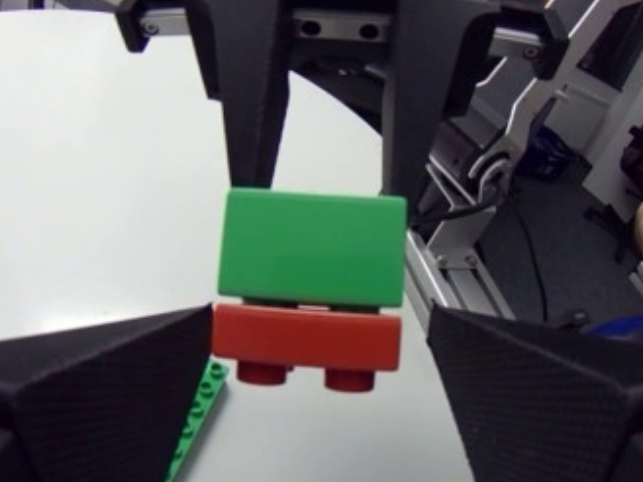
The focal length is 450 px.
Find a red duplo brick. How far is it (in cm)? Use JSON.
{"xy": [306, 337], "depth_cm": 7.3}
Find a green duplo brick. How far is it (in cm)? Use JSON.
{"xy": [312, 247], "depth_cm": 7.5}
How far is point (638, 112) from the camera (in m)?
2.416
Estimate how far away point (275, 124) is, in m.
0.127
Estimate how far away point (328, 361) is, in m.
0.072
